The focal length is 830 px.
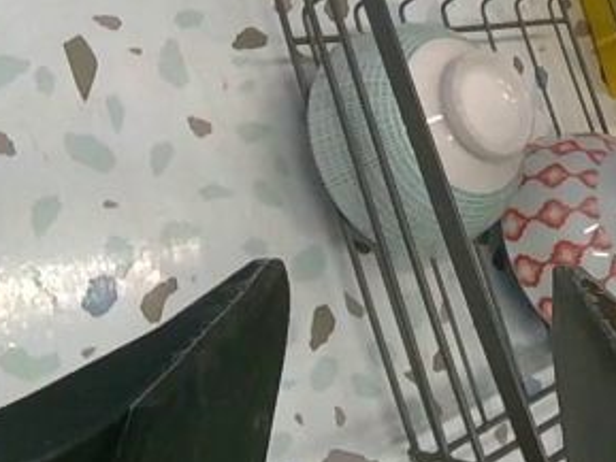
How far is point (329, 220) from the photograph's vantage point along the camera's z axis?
389 mm

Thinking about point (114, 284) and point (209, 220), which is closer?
point (114, 284)

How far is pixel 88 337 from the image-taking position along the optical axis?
1.066 feet

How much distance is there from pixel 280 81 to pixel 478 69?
0.10 meters

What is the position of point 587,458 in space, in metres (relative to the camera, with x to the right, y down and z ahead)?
(0.036, 0.030, 0.106)

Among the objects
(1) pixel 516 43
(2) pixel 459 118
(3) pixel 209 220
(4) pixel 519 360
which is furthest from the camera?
(1) pixel 516 43

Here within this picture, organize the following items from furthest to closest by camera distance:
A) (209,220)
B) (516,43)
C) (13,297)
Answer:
(516,43) → (209,220) → (13,297)

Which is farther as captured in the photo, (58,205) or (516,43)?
(516,43)

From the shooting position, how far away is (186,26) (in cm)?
37.2

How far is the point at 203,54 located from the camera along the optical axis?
37.3 centimetres

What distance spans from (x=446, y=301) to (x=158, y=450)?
0.33 meters

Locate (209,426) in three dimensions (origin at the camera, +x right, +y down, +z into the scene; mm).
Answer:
(-11, 23, 107)

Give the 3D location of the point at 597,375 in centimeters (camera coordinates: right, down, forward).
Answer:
(3.5, 1.8, 9.8)

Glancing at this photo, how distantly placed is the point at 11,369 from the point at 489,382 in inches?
8.68

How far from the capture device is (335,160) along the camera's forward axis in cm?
35.0

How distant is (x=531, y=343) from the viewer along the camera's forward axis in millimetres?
440

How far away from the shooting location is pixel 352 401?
376mm

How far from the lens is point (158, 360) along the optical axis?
102 millimetres

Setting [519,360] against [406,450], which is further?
[519,360]

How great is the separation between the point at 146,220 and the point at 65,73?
65mm

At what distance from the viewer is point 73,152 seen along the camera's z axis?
1.103 ft

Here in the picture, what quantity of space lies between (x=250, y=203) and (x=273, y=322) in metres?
0.23
